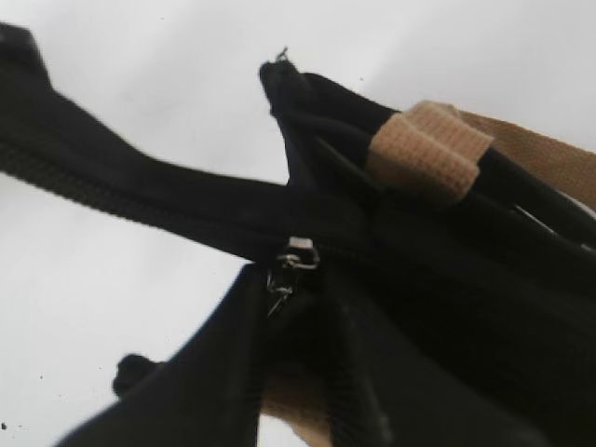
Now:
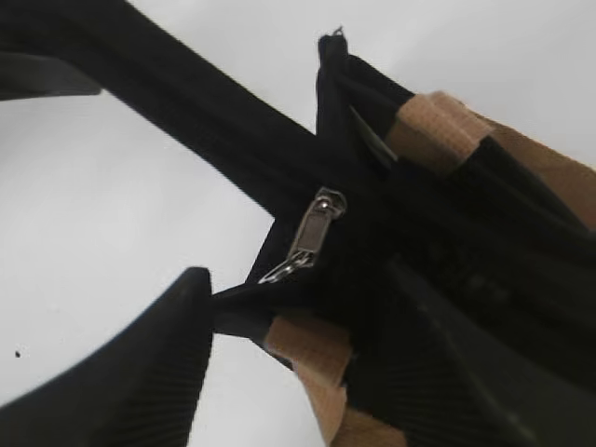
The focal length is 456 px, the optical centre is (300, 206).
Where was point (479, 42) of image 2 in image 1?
[464, 31]
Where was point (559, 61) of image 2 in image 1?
[556, 42]
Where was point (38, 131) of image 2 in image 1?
[1, 184]
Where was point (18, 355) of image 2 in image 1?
[4, 427]
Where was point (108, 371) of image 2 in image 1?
on the gripper
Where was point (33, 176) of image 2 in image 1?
[1, 233]
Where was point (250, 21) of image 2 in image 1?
[213, 39]
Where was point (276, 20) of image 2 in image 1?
[240, 34]
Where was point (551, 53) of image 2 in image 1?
[546, 34]
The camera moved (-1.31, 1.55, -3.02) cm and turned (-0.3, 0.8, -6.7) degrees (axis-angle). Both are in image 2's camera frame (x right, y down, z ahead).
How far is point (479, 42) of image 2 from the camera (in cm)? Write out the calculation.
Match in image 1: (464, 31)
Lens distortion: small
Without the rotation = (464, 31) rotated by (0.3, -0.8, 6.7) degrees = (476, 49)
Parallax in y = 49 − 42 = 7 px, too small to triangulate
Depth ≈ 32.1 cm
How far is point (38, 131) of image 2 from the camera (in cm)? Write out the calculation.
Match in image 1: (1, 184)
Lens distortion: small
Without the rotation = (1, 184) rotated by (0.3, -0.8, 6.7) degrees = (-4, 146)
Parallax in x = -4 − 38 = -42 px
Pixels from centre = -4 − 300 = -304 px
Depth = (focal length × move right − pixels from centre × move ahead) ÷ parallax = (456 × (-1.31) − (-304) × (-3.02)) ÷ (-42) = (-597.36 − 918.08) ÷ (-42) = -1515.44 ÷ (-42) = 36.1 cm
